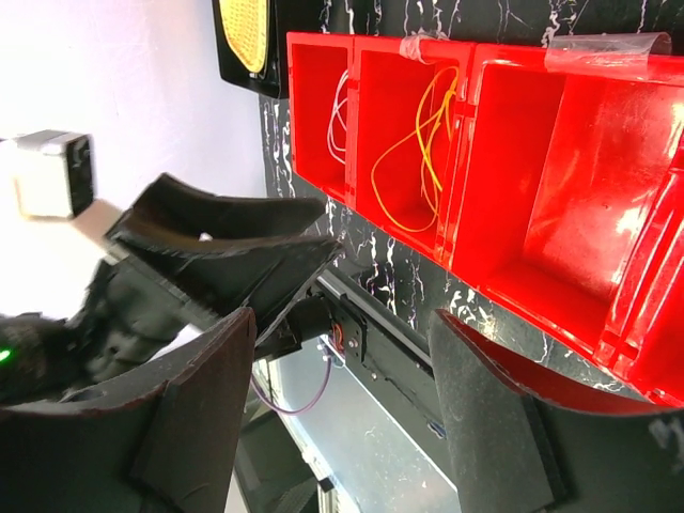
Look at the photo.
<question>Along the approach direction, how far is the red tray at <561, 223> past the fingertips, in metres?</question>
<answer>0.127m.</answer>
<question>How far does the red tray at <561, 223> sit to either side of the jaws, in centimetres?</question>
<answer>It's 15.4cm to the right.</answer>
